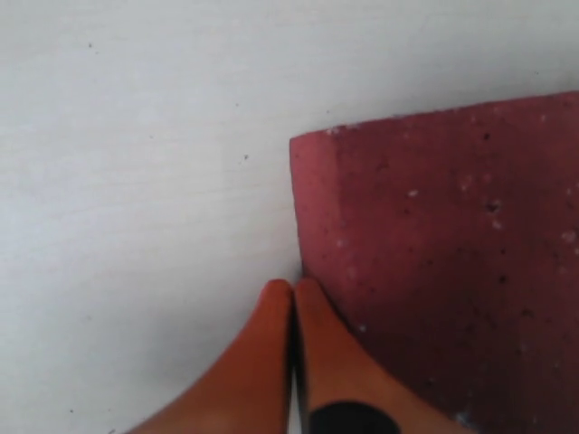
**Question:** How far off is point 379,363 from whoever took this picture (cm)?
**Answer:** 9.4

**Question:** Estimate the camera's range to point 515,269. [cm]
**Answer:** 9.7

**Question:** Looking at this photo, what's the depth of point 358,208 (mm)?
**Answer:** 94

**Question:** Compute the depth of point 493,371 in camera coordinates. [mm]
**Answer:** 97

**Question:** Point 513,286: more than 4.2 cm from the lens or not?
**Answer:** Yes

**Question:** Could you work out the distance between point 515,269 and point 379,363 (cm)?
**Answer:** 3.6

